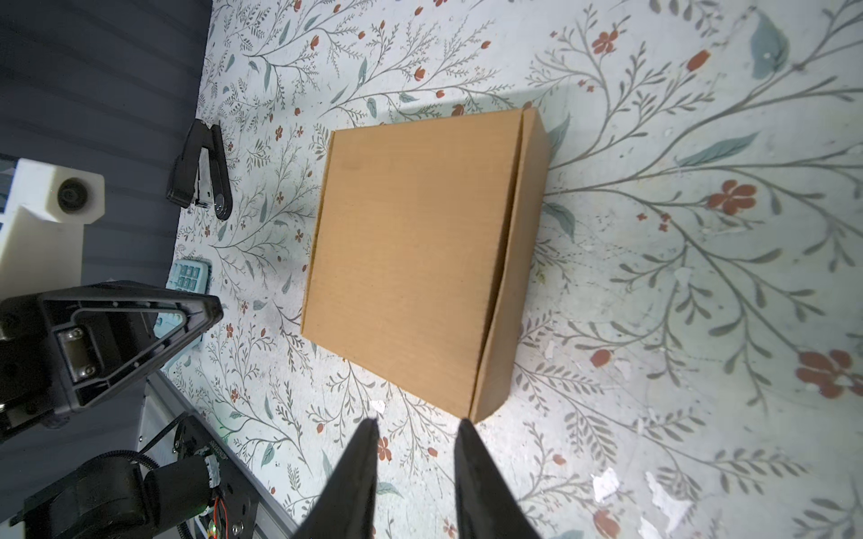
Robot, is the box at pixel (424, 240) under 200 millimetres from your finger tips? Yep.
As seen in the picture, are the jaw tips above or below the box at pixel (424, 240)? Below.
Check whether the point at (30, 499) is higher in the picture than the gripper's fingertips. Nope.
